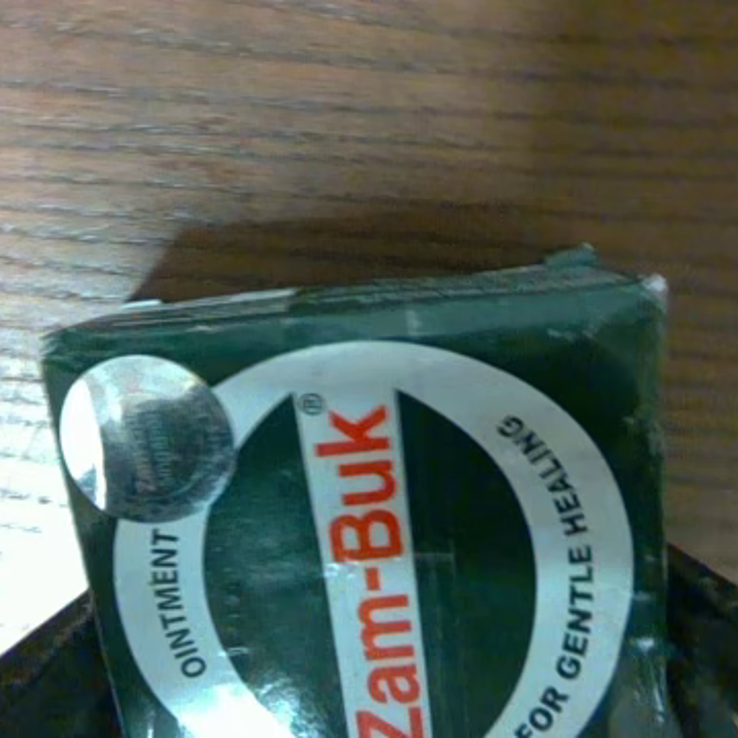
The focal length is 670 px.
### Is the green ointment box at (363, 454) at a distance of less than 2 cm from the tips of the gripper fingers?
No.

